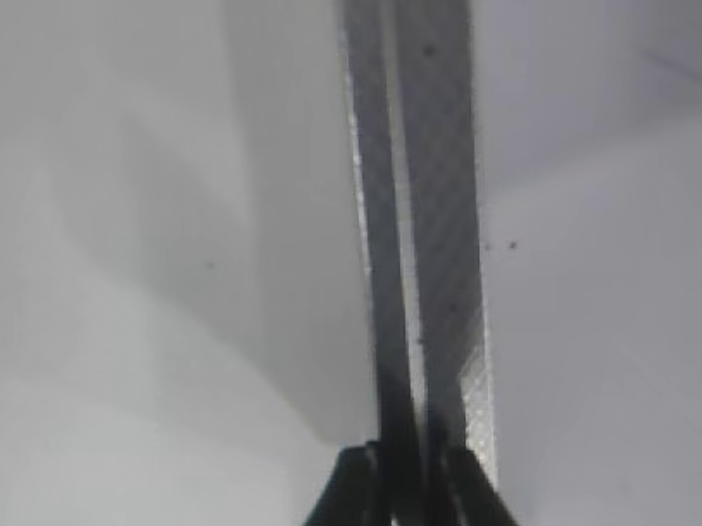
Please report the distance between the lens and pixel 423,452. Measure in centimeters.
Maybe 13.1 centimeters.
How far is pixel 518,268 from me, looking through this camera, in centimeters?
It's 14.5 centimeters away.
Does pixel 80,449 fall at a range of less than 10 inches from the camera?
Yes
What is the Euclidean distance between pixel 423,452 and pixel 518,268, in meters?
They're about 0.037 meters apart.
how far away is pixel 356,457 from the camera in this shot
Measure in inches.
4.4 inches.
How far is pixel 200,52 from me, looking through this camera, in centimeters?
I'd say 14.2 centimeters.
